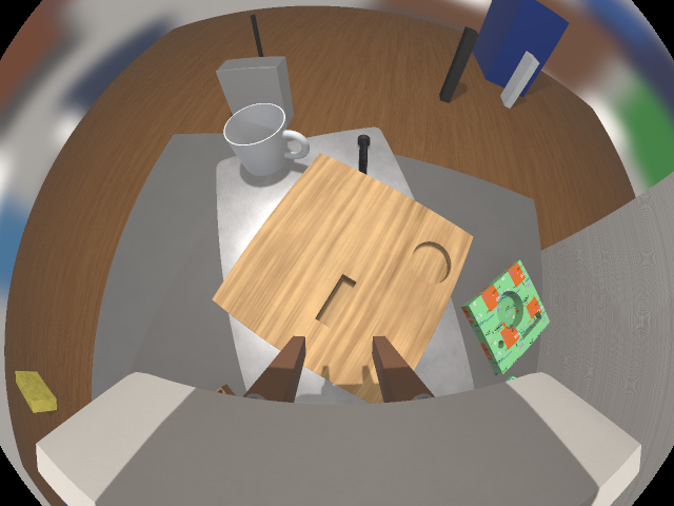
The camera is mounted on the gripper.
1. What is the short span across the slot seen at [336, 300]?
about 16 mm
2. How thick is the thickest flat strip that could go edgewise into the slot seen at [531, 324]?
about 13 mm
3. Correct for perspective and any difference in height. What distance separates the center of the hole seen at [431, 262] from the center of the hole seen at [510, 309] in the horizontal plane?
about 132 mm
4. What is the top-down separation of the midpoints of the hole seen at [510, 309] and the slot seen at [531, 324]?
about 46 mm
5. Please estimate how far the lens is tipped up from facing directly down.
about 17°
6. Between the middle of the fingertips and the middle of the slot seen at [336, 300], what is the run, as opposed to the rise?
about 34 mm
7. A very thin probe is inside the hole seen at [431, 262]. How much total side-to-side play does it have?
about 47 mm
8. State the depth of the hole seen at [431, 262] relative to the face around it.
about 10 mm
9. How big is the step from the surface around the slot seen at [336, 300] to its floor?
about 19 mm
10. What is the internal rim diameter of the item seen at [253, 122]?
about 77 mm
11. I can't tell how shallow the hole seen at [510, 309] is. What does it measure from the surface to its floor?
about 17 mm
